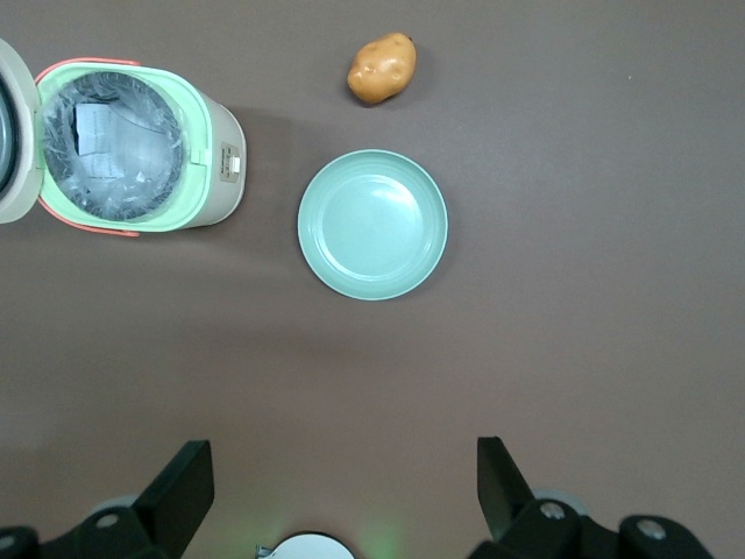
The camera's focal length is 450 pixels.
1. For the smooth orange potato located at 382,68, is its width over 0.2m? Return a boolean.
False
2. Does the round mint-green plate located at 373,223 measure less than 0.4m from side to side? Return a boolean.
True
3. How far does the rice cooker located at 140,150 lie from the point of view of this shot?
0.430m
